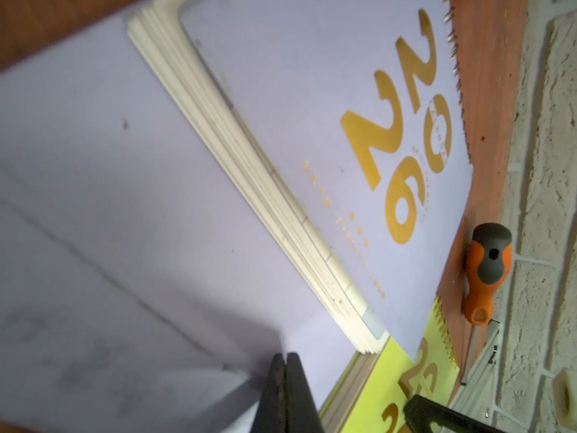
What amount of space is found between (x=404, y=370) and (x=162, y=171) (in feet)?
0.574

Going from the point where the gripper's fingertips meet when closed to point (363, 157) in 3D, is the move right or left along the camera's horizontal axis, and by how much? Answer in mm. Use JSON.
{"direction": "right", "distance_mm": 30}

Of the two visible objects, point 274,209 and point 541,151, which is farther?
point 541,151

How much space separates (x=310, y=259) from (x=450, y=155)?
131 millimetres

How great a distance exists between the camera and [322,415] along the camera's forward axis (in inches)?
4.55

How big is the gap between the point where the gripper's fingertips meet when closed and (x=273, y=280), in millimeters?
30

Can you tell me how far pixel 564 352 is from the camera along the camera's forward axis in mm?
319

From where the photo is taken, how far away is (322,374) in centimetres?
11.5

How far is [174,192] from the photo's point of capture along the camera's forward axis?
0.215 feet

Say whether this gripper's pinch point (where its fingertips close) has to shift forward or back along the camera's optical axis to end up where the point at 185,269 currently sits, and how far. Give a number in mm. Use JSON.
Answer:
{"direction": "back", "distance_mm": 25}

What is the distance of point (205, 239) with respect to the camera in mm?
72

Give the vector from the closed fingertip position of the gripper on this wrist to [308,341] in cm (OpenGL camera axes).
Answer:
(0.8, 0.0, -1.1)

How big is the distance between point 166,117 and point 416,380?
0.692ft

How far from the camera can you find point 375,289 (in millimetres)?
115

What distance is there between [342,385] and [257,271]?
0.275 feet

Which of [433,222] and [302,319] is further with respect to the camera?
[433,222]

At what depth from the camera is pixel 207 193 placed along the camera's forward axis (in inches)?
2.78

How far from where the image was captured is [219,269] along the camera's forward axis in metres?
0.076

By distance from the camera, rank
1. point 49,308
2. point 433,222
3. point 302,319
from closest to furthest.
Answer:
point 49,308
point 302,319
point 433,222

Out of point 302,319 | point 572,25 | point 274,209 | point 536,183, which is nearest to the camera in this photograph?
point 274,209

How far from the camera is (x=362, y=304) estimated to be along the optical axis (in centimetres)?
11.4

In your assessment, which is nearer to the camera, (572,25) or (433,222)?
(433,222)

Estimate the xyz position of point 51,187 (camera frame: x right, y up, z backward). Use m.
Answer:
(-0.051, 0.006, -0.052)

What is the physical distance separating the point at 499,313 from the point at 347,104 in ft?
1.462

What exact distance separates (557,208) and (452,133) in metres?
0.251

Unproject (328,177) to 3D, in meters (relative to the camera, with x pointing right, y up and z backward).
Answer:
(0.014, 0.013, -0.085)

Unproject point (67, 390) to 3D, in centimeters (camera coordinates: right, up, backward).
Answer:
(-5.3, -3.9, -5.8)
